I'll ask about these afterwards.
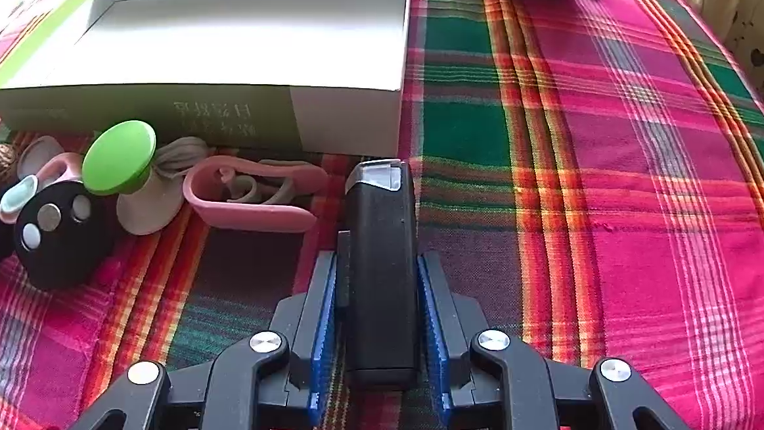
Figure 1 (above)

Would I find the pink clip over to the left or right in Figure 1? Left
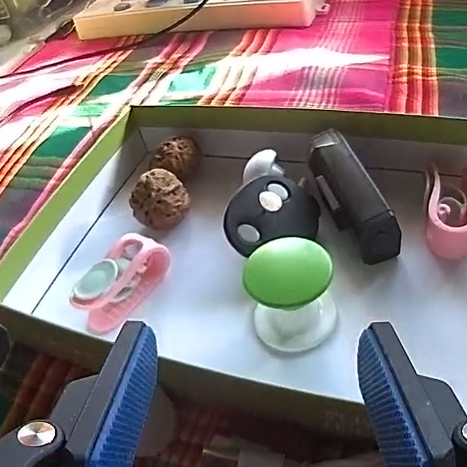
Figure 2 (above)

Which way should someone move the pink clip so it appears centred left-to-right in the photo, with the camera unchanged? Right
